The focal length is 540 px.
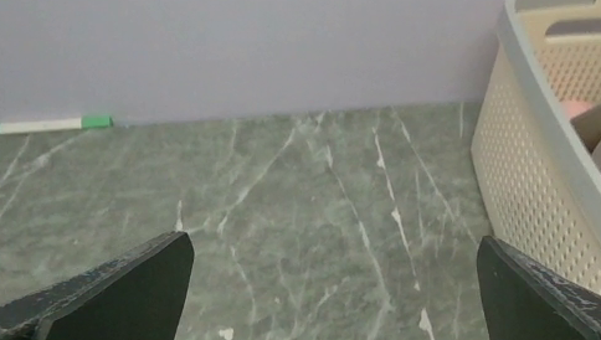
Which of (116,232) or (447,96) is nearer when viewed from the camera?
(116,232)

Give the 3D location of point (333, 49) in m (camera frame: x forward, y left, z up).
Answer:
(0.600, -0.038, 0.135)

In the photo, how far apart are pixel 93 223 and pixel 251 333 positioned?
0.656 ft

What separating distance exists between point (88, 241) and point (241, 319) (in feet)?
0.571

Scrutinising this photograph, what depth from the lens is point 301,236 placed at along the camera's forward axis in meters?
0.542

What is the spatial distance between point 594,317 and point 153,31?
548 millimetres

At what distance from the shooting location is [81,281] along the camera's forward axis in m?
0.110

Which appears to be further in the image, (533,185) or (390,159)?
(390,159)

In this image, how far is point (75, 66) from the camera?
23.23 inches

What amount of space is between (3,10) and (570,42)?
564 millimetres

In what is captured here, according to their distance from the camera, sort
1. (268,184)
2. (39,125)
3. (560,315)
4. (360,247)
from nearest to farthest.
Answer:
(560,315) < (360,247) < (268,184) < (39,125)

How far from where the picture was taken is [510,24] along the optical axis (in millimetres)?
445

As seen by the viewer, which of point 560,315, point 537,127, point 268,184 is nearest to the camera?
point 560,315

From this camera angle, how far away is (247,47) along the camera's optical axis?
0.589 metres

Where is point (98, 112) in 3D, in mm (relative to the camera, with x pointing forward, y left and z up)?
(635, 227, 65)

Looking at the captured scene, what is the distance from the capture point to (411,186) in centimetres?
58.2

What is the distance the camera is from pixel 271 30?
1.893ft

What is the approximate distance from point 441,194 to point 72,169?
398 millimetres

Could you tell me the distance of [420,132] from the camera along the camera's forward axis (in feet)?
2.084

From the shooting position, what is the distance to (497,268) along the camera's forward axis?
0.125 metres

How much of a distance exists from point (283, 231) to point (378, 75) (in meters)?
0.223

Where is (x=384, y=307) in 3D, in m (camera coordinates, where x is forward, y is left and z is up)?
(0.490, -0.079, -0.127)
